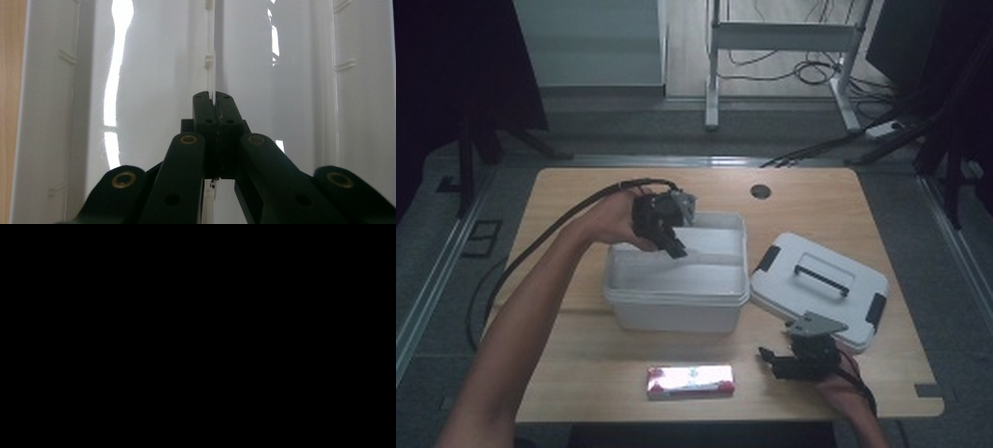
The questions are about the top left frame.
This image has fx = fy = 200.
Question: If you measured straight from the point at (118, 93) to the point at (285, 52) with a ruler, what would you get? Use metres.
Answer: Looks like 0.175 m.

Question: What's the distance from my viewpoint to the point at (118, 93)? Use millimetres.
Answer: About 198 mm.

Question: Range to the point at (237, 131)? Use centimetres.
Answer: Roughly 8.9 cm.

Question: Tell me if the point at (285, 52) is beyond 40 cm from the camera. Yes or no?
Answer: no

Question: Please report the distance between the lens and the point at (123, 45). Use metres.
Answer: 0.203 m, roughly.

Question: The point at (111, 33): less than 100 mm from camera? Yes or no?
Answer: no

